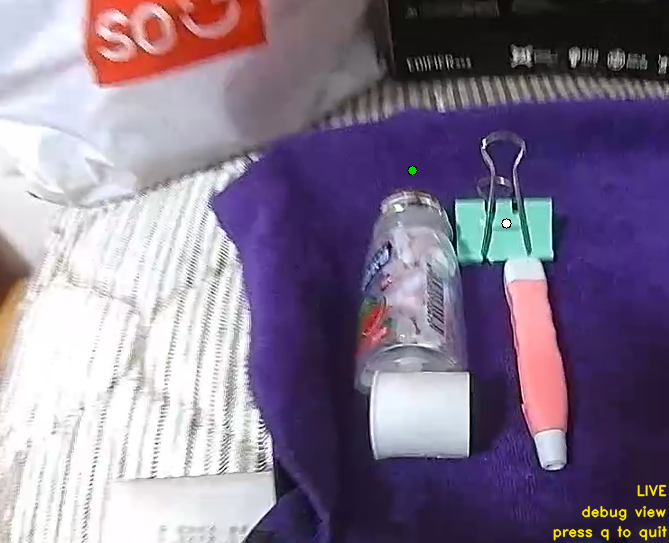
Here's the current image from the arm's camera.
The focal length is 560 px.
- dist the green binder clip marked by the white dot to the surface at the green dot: 6 centimeters
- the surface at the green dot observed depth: 26 centimeters
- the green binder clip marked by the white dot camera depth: 22 centimeters
